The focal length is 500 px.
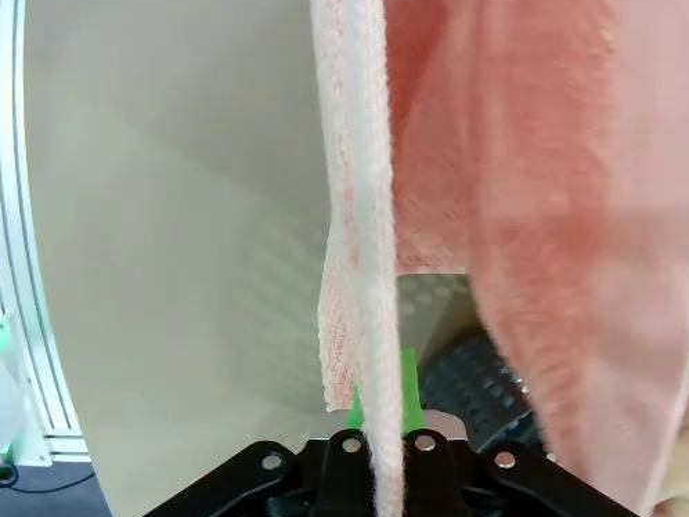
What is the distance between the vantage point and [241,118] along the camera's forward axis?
0.438m

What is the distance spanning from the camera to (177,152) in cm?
43.7

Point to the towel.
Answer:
[352, 120]

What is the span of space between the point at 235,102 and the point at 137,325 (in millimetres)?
235

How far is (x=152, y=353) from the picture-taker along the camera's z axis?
476 mm

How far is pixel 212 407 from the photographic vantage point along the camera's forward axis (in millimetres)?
499

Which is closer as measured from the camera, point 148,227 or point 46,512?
point 148,227

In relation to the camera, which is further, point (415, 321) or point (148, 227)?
point (415, 321)

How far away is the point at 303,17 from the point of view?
16.65 inches

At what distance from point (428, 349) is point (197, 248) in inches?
10.02

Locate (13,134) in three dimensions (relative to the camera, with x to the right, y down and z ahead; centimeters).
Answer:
(-42.5, -15.6, 53.0)

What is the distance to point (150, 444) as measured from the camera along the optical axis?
0.500 meters

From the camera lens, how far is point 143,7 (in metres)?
0.400

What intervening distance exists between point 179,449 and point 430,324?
307mm

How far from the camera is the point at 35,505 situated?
150.7cm

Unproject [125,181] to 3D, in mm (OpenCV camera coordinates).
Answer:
(-205, -71, 435)

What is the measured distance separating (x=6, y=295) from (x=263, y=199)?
0.416 m

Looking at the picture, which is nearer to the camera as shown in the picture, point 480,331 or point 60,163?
point 60,163
